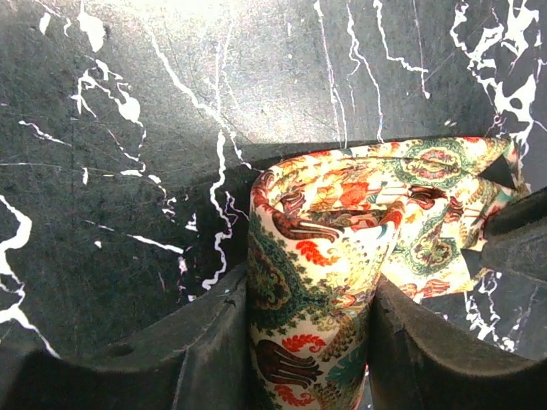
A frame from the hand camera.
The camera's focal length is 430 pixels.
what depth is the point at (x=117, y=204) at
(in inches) In this image, the depth of the point at (x=117, y=204) is roughly 5.5 in.
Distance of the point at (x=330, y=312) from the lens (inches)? Seen from the camera, the point at (x=330, y=312) lies at a depth of 4.1 in.
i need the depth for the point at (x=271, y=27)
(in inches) The point at (x=271, y=27) lies at roughly 5.5 in from the camera.
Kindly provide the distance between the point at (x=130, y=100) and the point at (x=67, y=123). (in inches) The vector from the point at (x=130, y=100) to the point at (x=67, y=123) has a length of 0.7 in.
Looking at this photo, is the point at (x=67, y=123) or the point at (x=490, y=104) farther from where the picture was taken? Of the point at (x=67, y=123) and the point at (x=490, y=104), the more remote from the camera is the point at (x=490, y=104).
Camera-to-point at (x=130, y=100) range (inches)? The scene depth at the point at (x=130, y=100) is 5.2 in.
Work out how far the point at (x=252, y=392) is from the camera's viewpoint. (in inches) Looking through the camera, the point at (x=252, y=392) is about 4.8 in away.
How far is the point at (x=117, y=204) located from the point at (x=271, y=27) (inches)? The 3D distance between the point at (x=117, y=204) and the point at (x=271, y=27) comes to 2.9 in.
